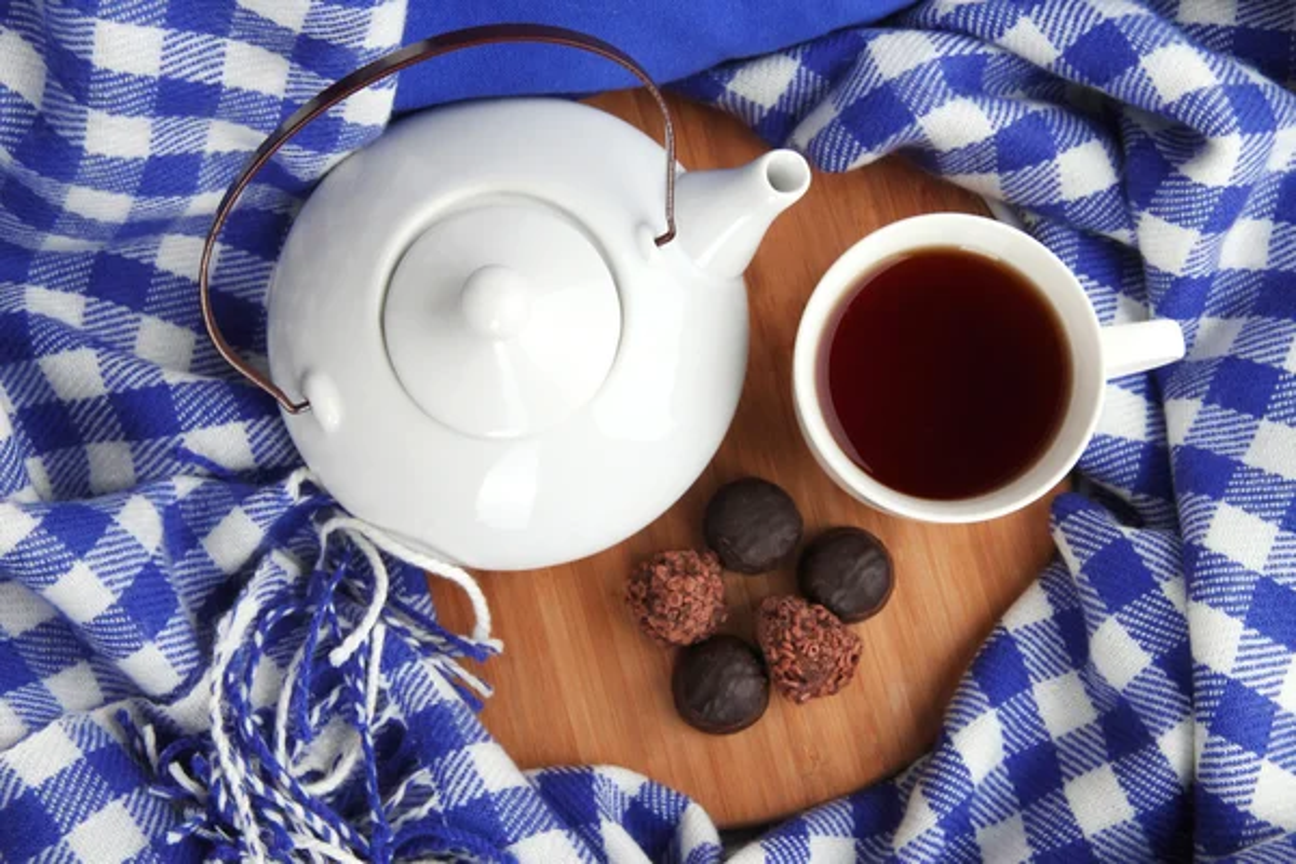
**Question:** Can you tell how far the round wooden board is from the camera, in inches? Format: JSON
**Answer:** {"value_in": 28.2}

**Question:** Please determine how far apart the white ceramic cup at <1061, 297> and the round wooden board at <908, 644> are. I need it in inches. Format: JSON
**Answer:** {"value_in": 5.2}

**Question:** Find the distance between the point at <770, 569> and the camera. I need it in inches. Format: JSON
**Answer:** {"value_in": 27.9}

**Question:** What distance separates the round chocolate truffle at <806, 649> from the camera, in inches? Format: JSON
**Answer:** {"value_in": 26.8}

